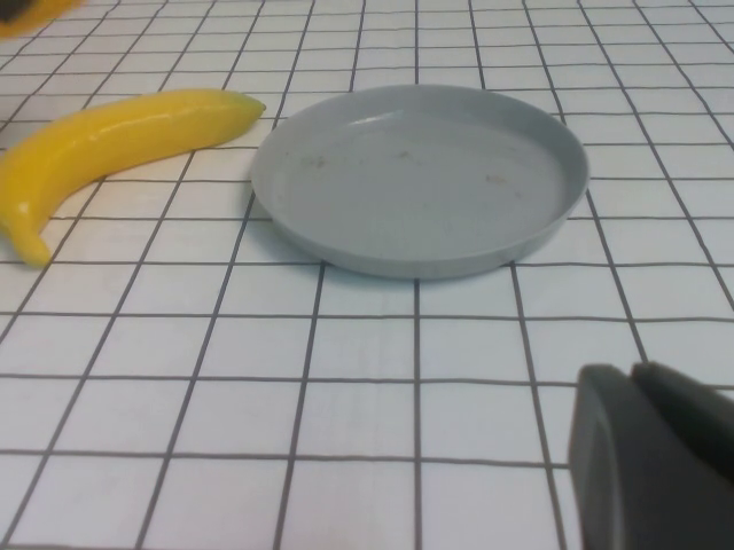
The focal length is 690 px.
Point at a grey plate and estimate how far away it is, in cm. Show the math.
Position in the image: (419, 177)
Opposite edges: (251, 182), (587, 182)
Size in pixels = 587 − 251 = 336 px
Actual size ≈ 18.9 cm
Depth = focal length × actual size ÷ size in pixels = 690 × 18.9 ÷ 336 = 38.8 cm
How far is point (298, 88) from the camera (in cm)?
53.6
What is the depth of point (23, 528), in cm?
25.6
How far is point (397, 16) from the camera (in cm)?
64.3
